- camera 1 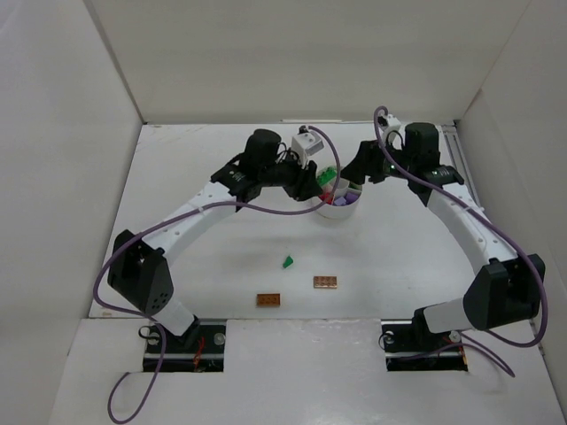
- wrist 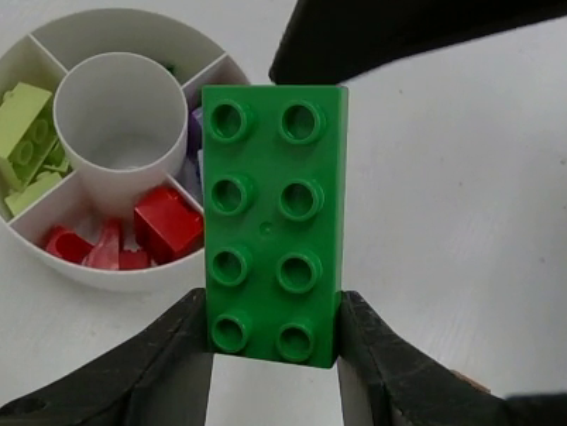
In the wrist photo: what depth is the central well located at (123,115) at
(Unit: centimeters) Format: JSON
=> {"answer_cm": 29.7}
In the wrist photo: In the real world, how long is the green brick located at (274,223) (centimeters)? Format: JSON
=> {"answer_cm": 6.3}
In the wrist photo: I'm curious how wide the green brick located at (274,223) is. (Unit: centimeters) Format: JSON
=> {"answer_cm": 3.2}
